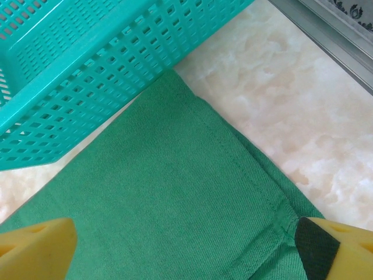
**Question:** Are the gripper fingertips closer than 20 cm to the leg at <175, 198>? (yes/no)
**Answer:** yes

